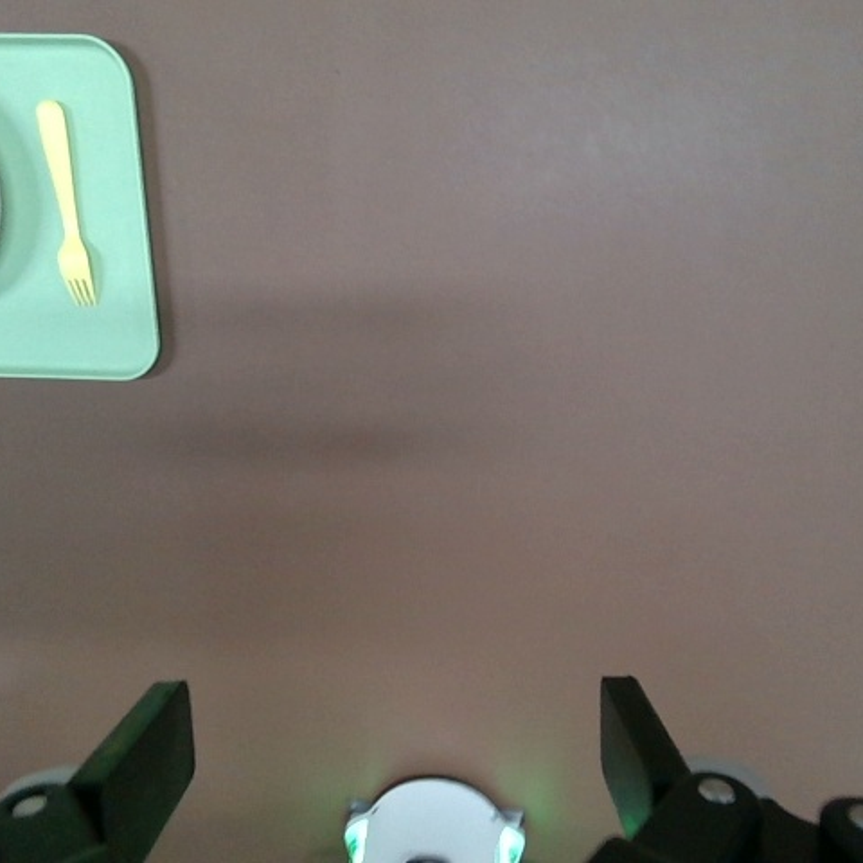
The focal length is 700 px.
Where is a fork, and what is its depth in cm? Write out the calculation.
Pixel: (49, 112)
Edge pixels: (46, 100), (81, 304)
Span in the image = √((81 - 46)² + (304 - 100)²) = 207 px
True span ≈ 15.7 cm
Distance = focal length · true span / span in the image = 700 · 15.7 / 207 = 53.1 cm
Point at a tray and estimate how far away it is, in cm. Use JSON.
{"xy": [17, 324], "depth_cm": 59.4}
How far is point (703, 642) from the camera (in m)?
0.649
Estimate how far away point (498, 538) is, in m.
0.630
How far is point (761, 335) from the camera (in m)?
0.559
